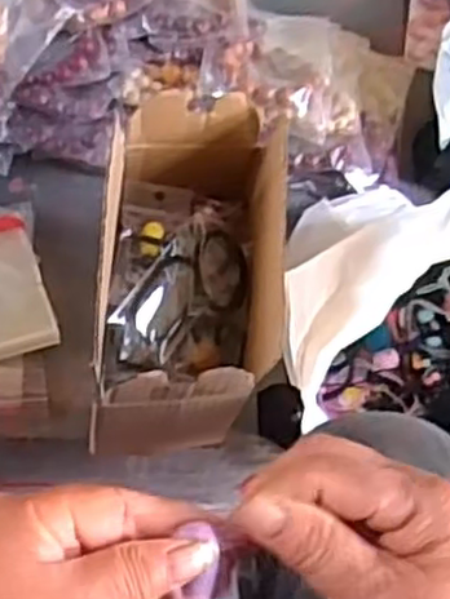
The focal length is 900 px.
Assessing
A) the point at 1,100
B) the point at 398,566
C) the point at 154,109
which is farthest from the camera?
the point at 1,100

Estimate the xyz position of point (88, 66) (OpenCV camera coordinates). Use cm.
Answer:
(-11.3, -18.9, 75.2)

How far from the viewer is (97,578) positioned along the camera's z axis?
0.277m

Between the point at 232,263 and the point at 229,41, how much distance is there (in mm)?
213

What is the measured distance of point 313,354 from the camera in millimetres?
605

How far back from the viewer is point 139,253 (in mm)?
649

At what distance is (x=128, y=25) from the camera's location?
751 mm

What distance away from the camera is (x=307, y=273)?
67.5 centimetres

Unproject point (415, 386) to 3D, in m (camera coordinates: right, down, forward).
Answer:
(0.155, 0.072, 0.744)

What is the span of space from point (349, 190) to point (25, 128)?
284 mm

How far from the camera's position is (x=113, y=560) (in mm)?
285

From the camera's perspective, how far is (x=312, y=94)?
0.772m

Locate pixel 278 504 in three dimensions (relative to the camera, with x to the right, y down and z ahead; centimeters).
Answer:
(1.8, 6.9, 29.7)

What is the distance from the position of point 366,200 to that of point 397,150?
0.085 m

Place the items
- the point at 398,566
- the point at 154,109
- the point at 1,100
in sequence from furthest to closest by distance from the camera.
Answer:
1. the point at 1,100
2. the point at 154,109
3. the point at 398,566

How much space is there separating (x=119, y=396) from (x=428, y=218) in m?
0.238

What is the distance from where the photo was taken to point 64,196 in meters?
0.789

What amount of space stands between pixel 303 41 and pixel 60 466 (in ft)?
1.406

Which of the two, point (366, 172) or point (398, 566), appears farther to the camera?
point (366, 172)

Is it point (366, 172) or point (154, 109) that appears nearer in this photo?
point (154, 109)

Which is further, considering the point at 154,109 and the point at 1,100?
the point at 1,100

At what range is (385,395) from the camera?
2.395 ft

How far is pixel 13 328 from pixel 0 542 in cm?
45.8
